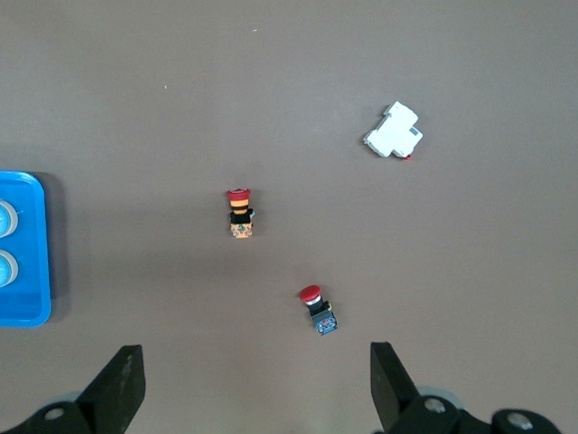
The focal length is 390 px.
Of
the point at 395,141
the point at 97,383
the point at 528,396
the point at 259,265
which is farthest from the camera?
the point at 528,396

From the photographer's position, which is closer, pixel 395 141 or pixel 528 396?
pixel 395 141

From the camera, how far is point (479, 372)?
0.702m

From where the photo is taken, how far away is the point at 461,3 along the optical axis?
59.2cm

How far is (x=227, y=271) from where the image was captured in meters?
0.664

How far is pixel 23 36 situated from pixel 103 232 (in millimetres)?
334

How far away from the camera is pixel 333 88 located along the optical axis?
61.3cm

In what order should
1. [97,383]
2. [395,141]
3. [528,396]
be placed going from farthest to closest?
[528,396], [395,141], [97,383]

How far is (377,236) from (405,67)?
27.8cm

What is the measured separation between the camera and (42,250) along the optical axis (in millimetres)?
619

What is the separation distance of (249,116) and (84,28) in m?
0.293

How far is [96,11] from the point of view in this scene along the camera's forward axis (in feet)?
1.927

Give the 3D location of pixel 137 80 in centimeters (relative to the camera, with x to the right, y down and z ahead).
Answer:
(-24.4, -21.9, 60.7)

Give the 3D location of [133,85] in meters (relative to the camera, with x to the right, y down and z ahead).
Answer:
(-0.250, -0.211, 0.608)

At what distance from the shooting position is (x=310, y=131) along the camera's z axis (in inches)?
24.59

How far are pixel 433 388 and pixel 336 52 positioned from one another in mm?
611

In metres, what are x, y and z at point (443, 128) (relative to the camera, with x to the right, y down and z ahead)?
(0.252, -0.144, 0.626)

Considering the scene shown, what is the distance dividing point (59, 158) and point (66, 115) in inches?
2.81

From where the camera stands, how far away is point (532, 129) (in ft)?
2.058

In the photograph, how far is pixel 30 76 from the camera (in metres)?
0.602

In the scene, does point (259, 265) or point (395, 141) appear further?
point (259, 265)

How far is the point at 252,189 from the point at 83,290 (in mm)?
348
